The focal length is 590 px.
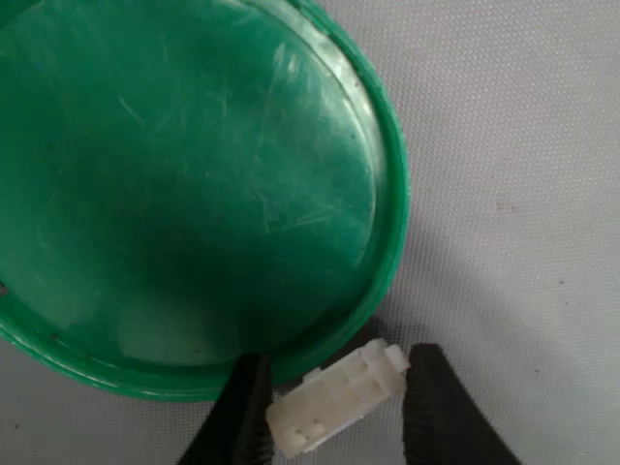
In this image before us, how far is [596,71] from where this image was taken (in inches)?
4.06

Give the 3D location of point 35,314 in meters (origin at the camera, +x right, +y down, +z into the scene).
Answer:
(-0.052, 0.015, 0.111)

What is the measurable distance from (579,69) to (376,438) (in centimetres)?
8.6

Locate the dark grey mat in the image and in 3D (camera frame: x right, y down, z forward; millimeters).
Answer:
[523, 174], at (39, -11, 110)

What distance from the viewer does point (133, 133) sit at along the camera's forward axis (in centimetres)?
10.1

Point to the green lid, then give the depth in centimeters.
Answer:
[185, 194], 10.6 centimeters

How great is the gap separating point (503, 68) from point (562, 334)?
57 mm

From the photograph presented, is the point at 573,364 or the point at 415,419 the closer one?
the point at 415,419

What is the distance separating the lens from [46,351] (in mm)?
109

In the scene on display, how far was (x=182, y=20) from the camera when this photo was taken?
0.096 metres

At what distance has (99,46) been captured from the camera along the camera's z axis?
96 millimetres

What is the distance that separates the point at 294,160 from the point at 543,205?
48mm

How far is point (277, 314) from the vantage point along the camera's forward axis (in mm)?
115

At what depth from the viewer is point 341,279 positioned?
0.113m

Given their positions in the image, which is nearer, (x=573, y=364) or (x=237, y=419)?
(x=237, y=419)

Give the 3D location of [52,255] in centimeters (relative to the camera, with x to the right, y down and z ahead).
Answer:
(-4.7, 0.4, 10.8)

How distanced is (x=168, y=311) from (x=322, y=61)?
0.055 metres

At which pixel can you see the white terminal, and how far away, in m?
[336, 399], 0.105 m

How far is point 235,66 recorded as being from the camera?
9.9 cm
